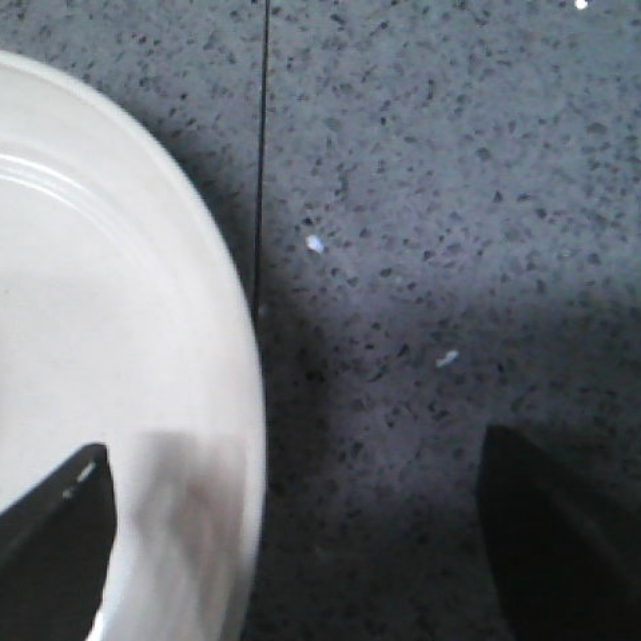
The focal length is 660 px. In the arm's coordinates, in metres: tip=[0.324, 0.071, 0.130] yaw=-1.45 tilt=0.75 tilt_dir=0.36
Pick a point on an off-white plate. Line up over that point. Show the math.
Off-white plate: at (56, 303)
Going straight down, the gripper lands at: (324, 493)
Offset right in the image ≈ -0.059 m
Offset up in the image ≈ 0.043 m
Image right, in the arm's axes = (cos(yaw), sin(yaw)) = (cos(-1.45), sin(-1.45)) = (0.121, -0.993)
Image up, in the arm's axes = (-sin(yaw), cos(yaw)) = (0.993, 0.121)
Move = offset right × image right + offset up × image up = -0.059 × (0.121, -0.993) + 0.043 × (0.993, 0.121) = (0.036, 0.064) m
New position = tip + move = (0.324, 0.071) + (0.036, 0.064) = (0.360, 0.135) m
Distance to move = √(0.036² + 0.064²) = 0.073 m
Lined up before the move (within 0.02 m)? 0.073 ≥ 0.02, so no
